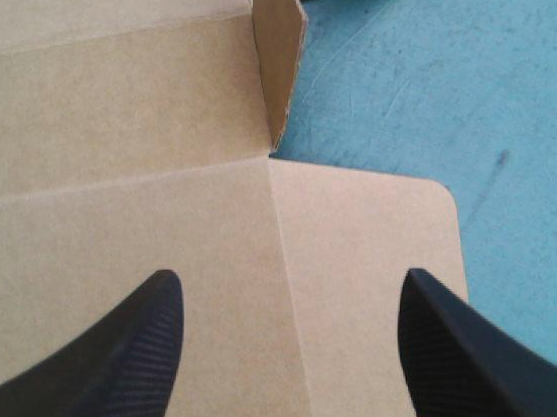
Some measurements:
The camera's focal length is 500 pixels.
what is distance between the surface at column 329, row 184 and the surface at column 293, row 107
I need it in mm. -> It comes to 53 millimeters.
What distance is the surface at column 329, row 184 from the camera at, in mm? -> I'd estimate 302 millimeters.
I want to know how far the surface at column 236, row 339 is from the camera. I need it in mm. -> I'd estimate 299 millimeters.
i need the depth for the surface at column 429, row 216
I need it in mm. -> The depth is 301 millimeters.
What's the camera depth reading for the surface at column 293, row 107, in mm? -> Estimated at 302 millimeters.
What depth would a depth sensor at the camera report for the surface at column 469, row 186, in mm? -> 301 millimeters, roughly.
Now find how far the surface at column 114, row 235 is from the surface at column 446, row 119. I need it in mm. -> It comes to 212 millimeters.
